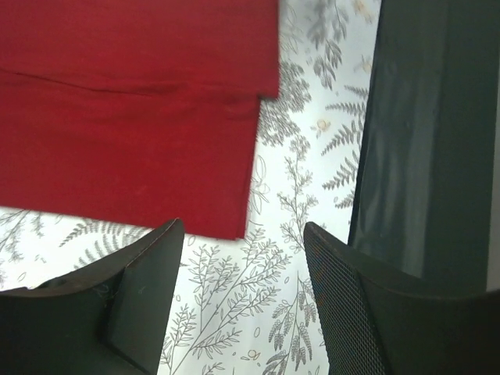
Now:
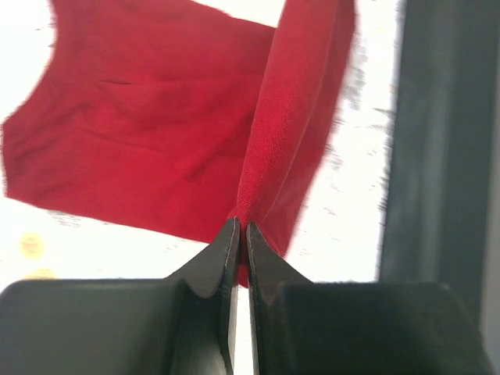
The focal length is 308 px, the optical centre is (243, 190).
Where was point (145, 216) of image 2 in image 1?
[63, 186]
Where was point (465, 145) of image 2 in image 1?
[460, 141]
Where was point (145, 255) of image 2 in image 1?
[56, 233]
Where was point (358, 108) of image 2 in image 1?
[331, 88]
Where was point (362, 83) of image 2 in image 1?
[338, 61]
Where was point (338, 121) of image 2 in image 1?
[307, 99]
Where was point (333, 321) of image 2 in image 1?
on the gripper
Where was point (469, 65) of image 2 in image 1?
[465, 52]
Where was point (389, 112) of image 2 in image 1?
[369, 95]
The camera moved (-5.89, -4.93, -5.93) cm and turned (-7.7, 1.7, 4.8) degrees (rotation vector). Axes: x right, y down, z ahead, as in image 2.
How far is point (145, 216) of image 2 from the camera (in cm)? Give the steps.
Match in image 1: (63, 186)
Lens distortion: small
Without the rotation = (63, 186) rotated by (7.7, -1.7, -4.8) degrees = (48, 160)
Parallax in x = 48 - 145 = -97 px
Pixels from centre = 48 - 243 = -195 px
Depth = (focal length * move right - pixels from centre * move ahead) / parallax = (308 * (-5.89) - (-195) * (-5.93)) / (-97) = (-1814.12 - 1156.35) / (-97) = -2970.47 / (-97) = 30.6 cm
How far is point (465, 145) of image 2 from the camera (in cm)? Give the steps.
Match in image 1: (460, 141)
Lens distortion: small
Without the rotation = (460, 141) rotated by (7.7, -1.7, -4.8) degrees = (447, 81)
Parallax in y = 81 - 145 = -64 px
Pixels from centre = 81 - 190 = -109 px
Depth = (focal length * move down - pixels from centre * move ahead) / parallax = (308 * (-4.93) - (-109) * (-5.93)) / (-64) = (-1518.44 - 646.37) / (-64) = -2164.81 / (-64) = 33.8 cm
